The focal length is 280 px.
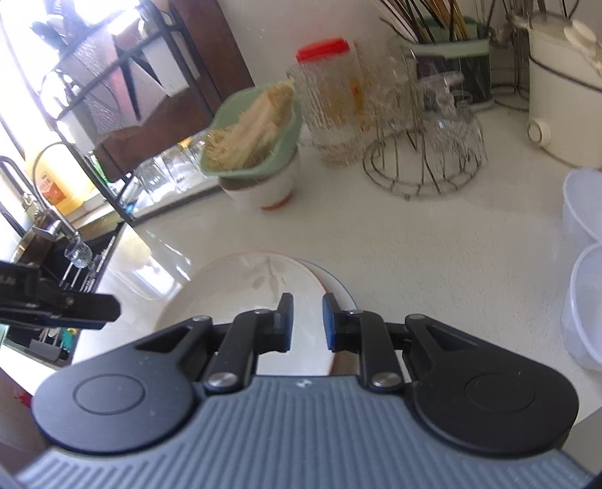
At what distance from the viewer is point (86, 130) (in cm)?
35.7

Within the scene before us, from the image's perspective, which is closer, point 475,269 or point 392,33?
point 475,269

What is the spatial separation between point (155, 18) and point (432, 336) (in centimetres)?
45.8

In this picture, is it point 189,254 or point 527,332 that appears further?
point 189,254

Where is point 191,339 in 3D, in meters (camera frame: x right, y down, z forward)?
(-0.034, 0.031, 0.072)

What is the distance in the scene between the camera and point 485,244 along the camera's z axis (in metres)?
0.243

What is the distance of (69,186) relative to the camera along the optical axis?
0.628 m

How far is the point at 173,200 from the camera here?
1.587 feet

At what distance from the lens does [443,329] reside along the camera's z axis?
7.7 centimetres

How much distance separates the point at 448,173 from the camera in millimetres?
322

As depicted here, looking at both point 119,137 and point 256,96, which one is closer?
point 256,96

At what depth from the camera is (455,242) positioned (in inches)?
10.18

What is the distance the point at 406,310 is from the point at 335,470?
0.717ft

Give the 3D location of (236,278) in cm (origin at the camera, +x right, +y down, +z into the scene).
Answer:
(-7.1, 4.7, 27.5)

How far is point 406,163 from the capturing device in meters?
0.362

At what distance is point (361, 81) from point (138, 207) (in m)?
0.507
